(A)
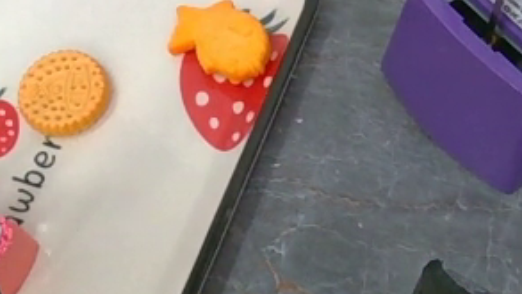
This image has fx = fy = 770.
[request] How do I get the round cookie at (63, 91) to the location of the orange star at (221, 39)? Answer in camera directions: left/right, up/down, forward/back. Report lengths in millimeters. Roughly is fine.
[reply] 81 to the right, then 24 up, then 10 back
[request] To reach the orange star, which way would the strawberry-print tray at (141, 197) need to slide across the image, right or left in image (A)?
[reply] right
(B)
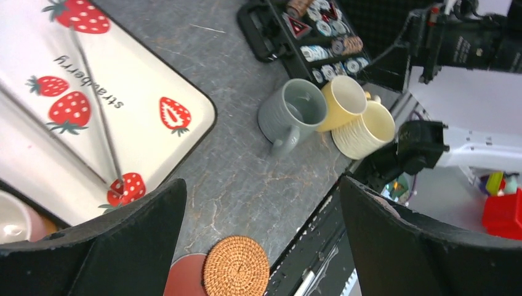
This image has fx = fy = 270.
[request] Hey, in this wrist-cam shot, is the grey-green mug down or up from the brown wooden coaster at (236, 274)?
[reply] up
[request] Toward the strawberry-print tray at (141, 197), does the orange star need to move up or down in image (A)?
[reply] down
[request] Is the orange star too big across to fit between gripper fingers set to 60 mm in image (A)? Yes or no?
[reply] No.
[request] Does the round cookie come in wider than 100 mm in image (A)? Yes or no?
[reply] No.
